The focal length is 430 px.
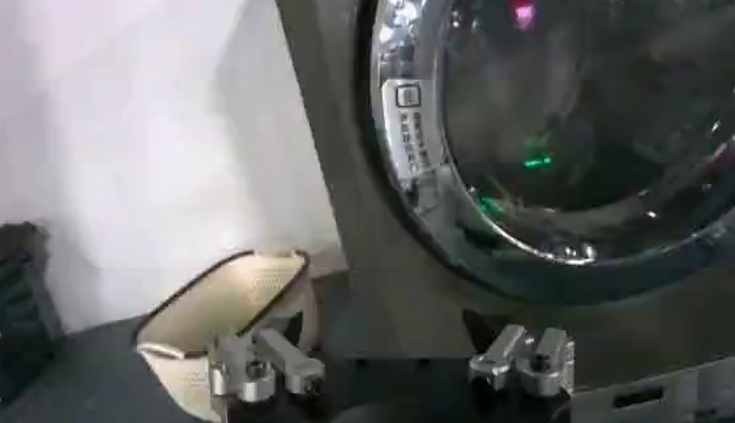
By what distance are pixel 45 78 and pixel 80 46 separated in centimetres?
10.5

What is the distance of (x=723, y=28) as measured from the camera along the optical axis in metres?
0.442

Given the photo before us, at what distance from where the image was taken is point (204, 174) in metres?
0.997

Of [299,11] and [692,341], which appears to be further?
[692,341]

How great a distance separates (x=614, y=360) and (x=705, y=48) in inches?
16.41

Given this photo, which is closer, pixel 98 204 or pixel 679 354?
pixel 679 354

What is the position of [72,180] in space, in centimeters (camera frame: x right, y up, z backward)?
(-66.9, 7.0, -97.2)

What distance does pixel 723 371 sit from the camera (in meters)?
0.618

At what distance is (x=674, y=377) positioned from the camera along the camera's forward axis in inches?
24.24

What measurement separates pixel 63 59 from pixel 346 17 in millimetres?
773

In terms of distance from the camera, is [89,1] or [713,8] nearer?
[713,8]

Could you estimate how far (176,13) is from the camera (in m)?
0.876

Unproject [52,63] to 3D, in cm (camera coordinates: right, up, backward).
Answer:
(-64.7, 30.5, -88.3)

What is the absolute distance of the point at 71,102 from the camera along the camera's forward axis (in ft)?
2.995

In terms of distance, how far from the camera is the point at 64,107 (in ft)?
3.005

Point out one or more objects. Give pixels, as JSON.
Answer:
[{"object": "door", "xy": [576, 119]}, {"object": "basket", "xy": [212, 308]}]

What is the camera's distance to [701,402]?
2.083 feet

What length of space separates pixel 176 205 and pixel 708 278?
1.017 meters
